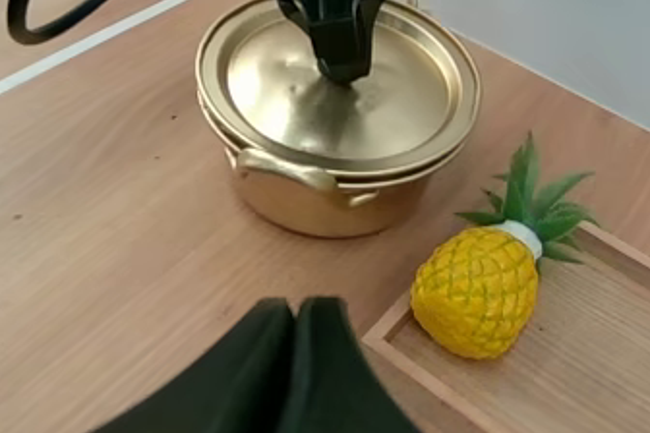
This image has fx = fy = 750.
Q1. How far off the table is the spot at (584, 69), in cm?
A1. Its height is 2.3 centimeters.

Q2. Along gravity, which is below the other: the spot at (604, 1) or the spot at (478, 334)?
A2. The spot at (478, 334) is lower.

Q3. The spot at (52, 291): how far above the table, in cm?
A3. Its height is 0.0 centimeters.

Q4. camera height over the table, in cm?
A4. It's 35.3 centimeters up.

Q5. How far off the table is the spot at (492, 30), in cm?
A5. It's 1.8 centimeters up.

